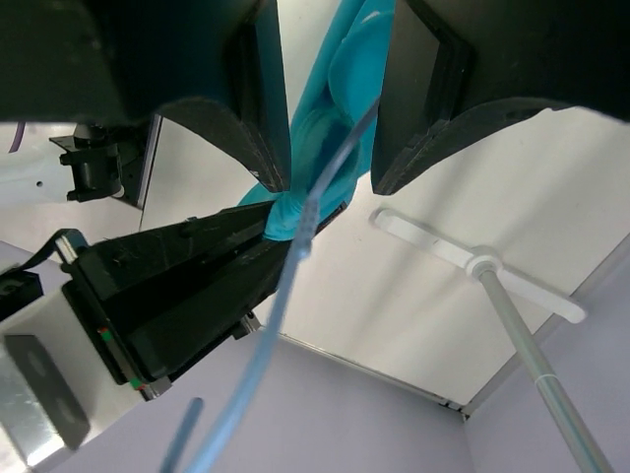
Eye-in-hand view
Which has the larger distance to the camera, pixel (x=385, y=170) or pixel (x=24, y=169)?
Pixel (x=24, y=169) is further.

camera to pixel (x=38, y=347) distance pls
Its depth is about 139 mm.

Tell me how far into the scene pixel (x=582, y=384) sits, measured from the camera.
That's 570 mm.

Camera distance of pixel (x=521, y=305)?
About 638 mm from the camera.

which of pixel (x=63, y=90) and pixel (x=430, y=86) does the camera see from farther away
Pixel (x=430, y=86) is the more distant one.

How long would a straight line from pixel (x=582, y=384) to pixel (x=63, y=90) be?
~722 mm

